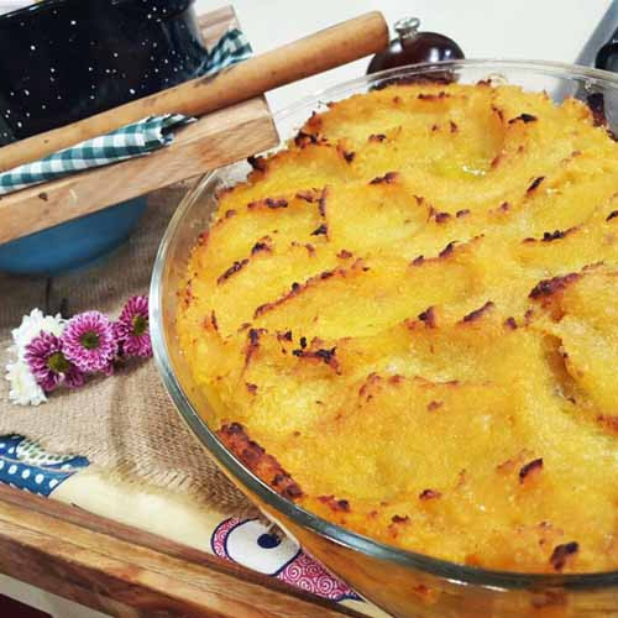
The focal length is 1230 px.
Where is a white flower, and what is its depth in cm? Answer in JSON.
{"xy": [35, 329], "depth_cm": 79.4}
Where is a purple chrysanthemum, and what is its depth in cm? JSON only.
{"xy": [134, 328], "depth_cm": 78.9}
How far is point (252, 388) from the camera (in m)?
0.625
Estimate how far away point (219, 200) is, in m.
0.770
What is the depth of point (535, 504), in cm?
54.9
